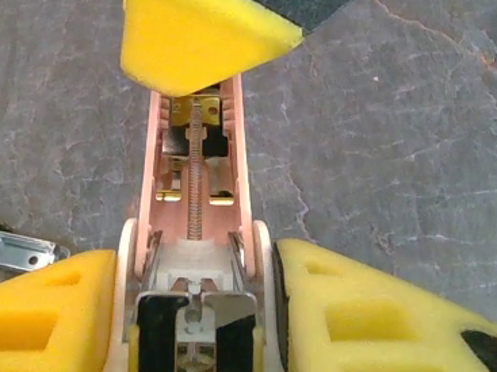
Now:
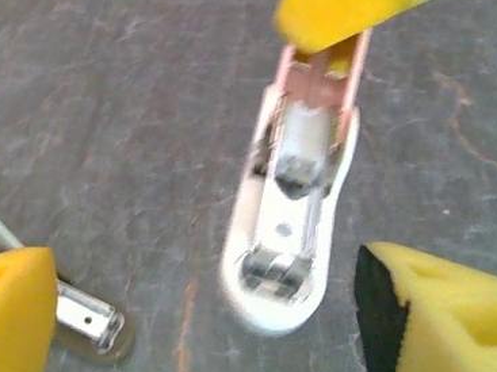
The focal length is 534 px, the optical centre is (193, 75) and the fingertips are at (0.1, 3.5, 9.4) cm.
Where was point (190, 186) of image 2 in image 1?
[119, 109]
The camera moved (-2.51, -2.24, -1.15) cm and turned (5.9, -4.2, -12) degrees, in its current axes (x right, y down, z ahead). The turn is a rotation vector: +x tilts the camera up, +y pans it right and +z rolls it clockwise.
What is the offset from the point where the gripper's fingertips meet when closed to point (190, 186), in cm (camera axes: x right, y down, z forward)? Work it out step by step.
Same point in image 1: (119, 109)
Lens distortion: small
With the camera's turn undone = (119, 109) rotated by (-5.9, 4.2, 12) degrees = (147, 152)
Shift in x = 147 - 190 = -43 px
Pixels from centre = 147 - 193 = -46 px
Depth = (focal length * move right - pixels from centre * move ahead) / shift = (534 * (-2.51) - (-46) * (-1.15)) / (-43) = (-1340.34 - 52.9) / (-43) = -1393.24 / (-43) = 32.4 cm
Right of the camera = (x - centre x) * depth / focal length = (190 - 193) * 32.4 / 534 = -0.2 cm
Down from the camera = (y - centre y) * depth / focal length = (186 - 75) * 32.4 / 534 = 6.7 cm
From the fingertips = (right, down, depth) - fingertips = (-0.2, 6.7, 32.4) - (0.1, 3.5, 9.4) = (-0.3, 3.2, 23.0) cm
If I closed now, would that point be between the fingertips? no
